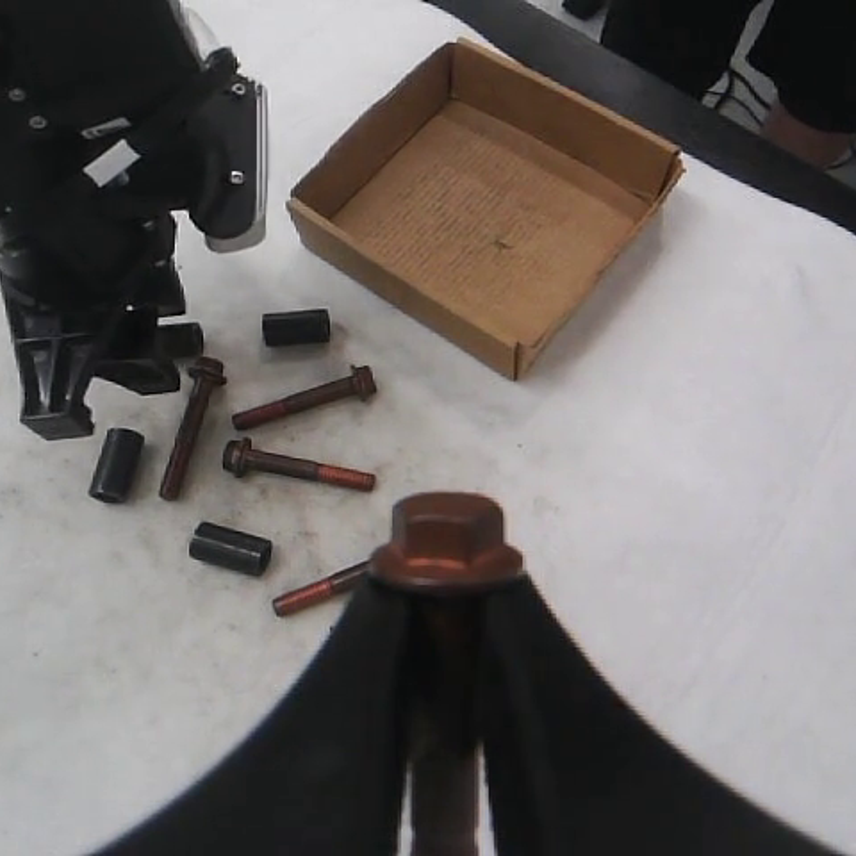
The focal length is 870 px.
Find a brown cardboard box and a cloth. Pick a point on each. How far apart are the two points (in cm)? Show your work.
Brown cardboard box: pixel (484, 195), depth ~ 51.4 cm
Cloth: pixel (744, 468), depth ~ 43.8 cm
Difference in the image plane ~ 19.9 cm
Depth difference = 51.4 - 43.8 = 7.6 cm
Straight-line distance = sqrt(difference in the image plane**2 + depth difference**2) = sqrt(19.9**2 + 7.6**2) = 21.3 cm
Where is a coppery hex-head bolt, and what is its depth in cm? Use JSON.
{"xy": [241, 459], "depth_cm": 43.2}
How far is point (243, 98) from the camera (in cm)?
33.4
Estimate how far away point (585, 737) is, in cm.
7.6
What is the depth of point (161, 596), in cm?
41.4
